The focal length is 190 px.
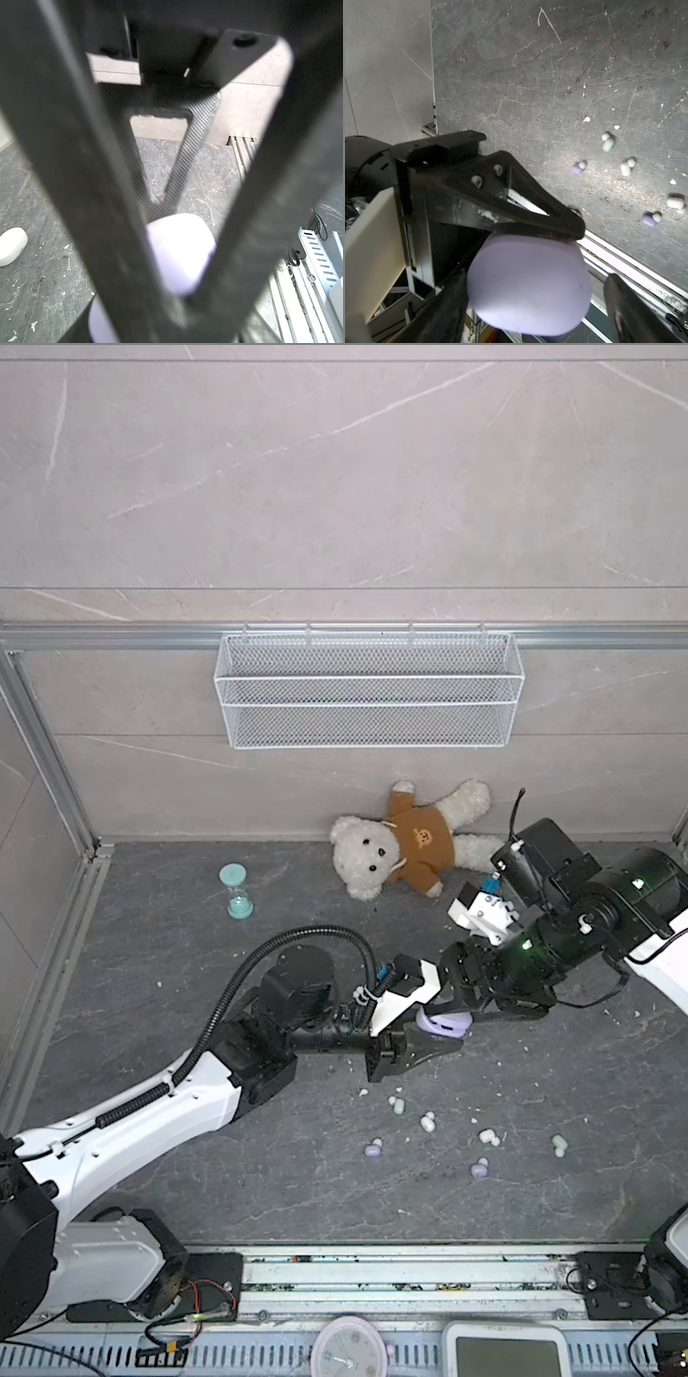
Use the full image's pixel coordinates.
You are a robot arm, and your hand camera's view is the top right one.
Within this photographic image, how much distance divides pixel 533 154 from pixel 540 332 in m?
0.354

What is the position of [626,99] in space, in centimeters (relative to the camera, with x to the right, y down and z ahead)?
(17.0, -10.2, 27.6)

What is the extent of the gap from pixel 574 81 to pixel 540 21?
0.119m

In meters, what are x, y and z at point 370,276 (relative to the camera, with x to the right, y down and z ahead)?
(-0.067, 0.046, 0.098)

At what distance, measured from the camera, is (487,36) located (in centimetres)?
42.2

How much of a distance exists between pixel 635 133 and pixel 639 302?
0.898 feet

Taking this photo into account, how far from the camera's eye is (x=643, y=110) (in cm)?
26.4

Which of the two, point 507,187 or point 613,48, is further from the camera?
point 613,48

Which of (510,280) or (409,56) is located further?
(409,56)

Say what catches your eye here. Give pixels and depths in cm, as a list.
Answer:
- closed lilac charging case [527,282]: 8.5 cm

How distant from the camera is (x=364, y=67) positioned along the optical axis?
55.1cm

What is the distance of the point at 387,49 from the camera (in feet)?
1.864

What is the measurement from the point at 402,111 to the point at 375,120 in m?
0.076

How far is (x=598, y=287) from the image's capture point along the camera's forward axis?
372 mm

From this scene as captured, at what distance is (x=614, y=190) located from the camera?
0.323 meters

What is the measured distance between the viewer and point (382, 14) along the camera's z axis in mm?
532

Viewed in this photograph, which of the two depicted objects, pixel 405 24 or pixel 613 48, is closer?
pixel 613 48

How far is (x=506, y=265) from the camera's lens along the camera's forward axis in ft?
0.285
